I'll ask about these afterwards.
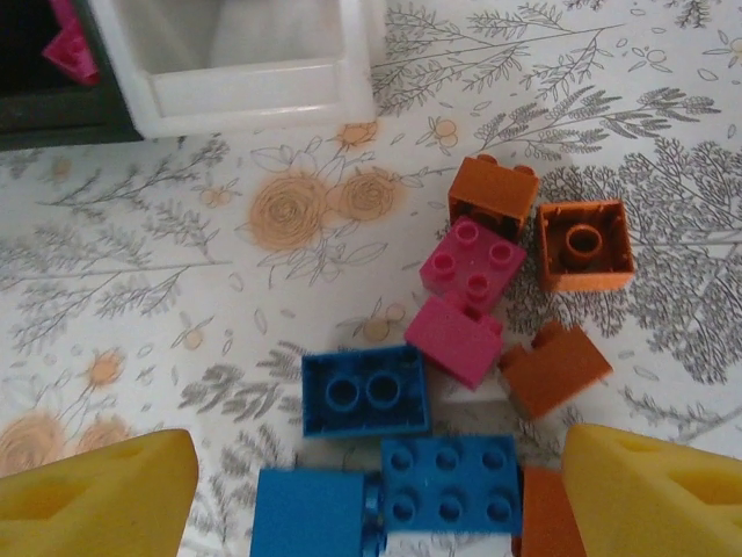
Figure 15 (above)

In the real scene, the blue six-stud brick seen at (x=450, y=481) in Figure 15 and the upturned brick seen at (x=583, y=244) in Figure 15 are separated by 4.2 inches, point to point.
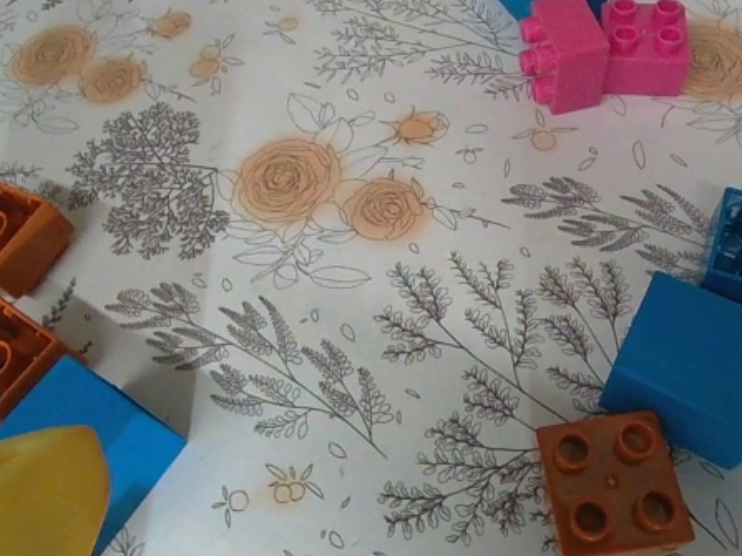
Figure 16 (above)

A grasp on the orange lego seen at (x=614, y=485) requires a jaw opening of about 1.2 inches.
